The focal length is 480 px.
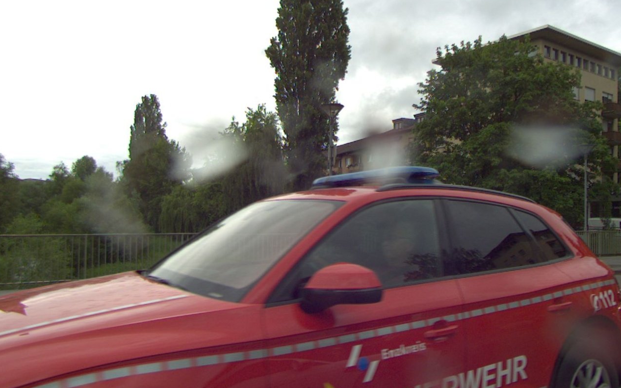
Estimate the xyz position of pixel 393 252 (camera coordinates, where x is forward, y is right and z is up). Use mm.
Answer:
(2411, 411, -283)

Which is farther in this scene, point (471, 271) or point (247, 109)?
point (247, 109)

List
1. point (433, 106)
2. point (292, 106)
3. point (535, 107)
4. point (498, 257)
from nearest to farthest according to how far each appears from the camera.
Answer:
point (498, 257), point (535, 107), point (433, 106), point (292, 106)

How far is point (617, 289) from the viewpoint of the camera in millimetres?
3238

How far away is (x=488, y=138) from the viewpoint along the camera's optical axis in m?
31.3

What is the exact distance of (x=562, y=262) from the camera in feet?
10.1

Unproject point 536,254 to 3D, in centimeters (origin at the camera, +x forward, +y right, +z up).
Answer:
(292, 136, -35)

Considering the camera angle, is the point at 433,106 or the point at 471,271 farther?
the point at 433,106

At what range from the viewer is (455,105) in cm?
3280

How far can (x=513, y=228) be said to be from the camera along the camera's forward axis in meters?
2.90

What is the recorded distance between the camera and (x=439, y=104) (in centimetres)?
3314

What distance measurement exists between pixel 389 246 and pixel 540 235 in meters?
1.03

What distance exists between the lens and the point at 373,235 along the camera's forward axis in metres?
2.43

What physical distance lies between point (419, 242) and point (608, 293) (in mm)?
1555

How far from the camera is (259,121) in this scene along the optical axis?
65.6m

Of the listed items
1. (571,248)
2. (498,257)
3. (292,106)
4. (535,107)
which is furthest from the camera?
(292,106)

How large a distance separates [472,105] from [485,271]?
34.4 metres

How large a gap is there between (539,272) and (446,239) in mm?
562

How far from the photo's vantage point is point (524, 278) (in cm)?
281

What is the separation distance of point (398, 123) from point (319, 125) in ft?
52.0

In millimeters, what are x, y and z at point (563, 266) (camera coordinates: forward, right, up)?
(3106, 1612, -447)

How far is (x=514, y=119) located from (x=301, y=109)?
102 ft
